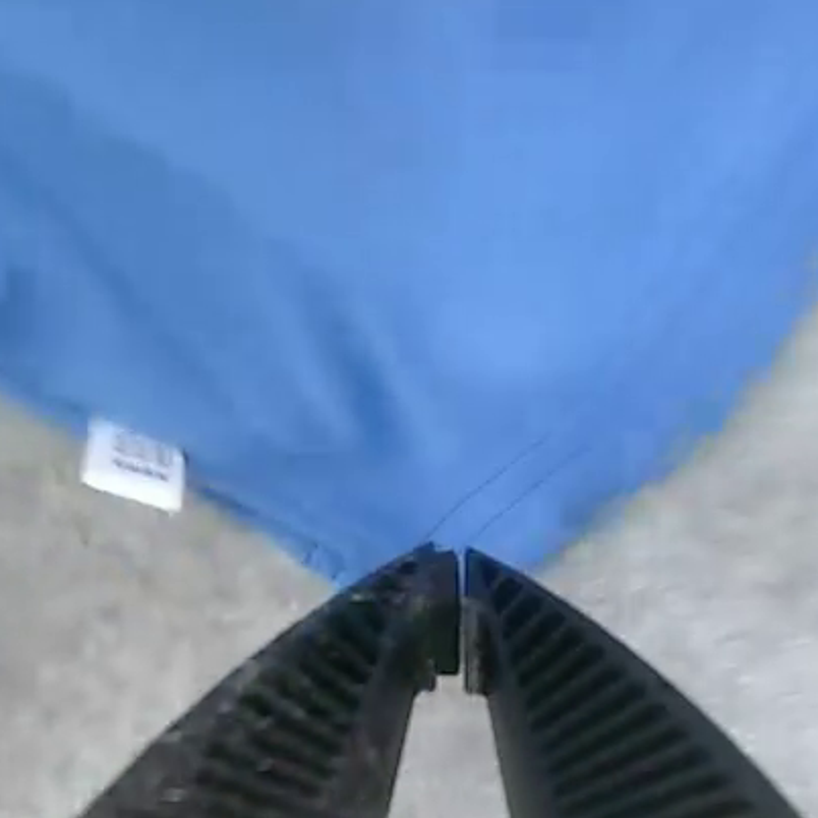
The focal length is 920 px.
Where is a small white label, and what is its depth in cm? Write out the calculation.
Position in the image: (133, 466)
Endpoints: (84, 449), (184, 482)
Size in pixels = sqrt((184 - 84)^2 + (482 - 449)^2) = 105 px
True size: about 1.9 cm
Depth = focal length * true size / size in pixels = 920 * 1.9 / 105 = 16.6 cm
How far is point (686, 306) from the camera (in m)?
0.162
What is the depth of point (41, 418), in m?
0.174
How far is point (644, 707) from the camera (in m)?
0.100
